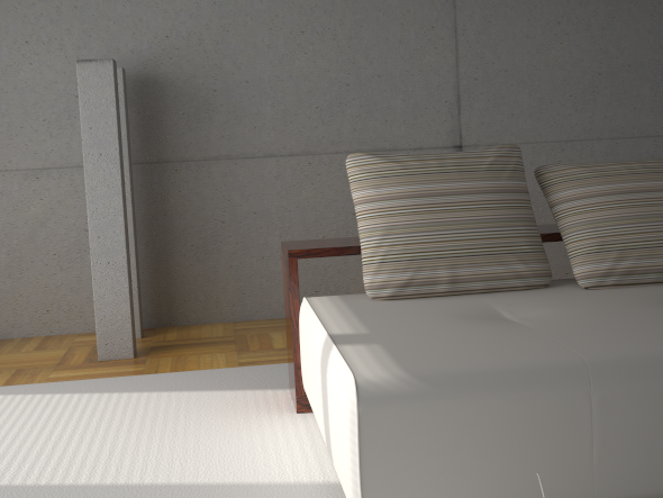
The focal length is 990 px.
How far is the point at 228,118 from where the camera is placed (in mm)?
6550

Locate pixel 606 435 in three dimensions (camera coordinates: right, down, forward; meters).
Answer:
(0.78, 0.53, 2.83)

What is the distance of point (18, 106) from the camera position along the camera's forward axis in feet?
20.9

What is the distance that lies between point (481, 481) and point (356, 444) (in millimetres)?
372

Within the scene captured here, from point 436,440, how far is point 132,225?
3.81 meters

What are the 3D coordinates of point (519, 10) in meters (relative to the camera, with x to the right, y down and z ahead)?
(1.28, -1.62, 6.71)

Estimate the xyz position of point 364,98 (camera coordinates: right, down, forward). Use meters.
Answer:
(0.22, -1.01, 6.64)

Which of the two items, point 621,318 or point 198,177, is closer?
point 621,318

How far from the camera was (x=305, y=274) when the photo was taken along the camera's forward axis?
6.71 m

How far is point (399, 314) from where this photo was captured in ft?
12.2

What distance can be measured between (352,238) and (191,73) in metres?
2.40

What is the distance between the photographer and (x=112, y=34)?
6405 mm

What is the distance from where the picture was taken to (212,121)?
6.54m

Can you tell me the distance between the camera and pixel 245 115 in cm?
656

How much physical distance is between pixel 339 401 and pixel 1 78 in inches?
171

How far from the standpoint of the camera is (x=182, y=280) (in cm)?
662

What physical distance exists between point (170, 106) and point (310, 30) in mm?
1050

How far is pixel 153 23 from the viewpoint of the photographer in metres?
6.43

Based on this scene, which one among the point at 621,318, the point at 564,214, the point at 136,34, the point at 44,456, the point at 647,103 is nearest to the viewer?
the point at 621,318

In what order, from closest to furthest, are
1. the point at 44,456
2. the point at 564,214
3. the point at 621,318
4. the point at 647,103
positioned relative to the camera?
1. the point at 621,318
2. the point at 44,456
3. the point at 564,214
4. the point at 647,103

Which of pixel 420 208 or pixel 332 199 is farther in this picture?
pixel 332 199

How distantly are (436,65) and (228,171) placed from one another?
1.57 m

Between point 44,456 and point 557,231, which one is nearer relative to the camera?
point 44,456
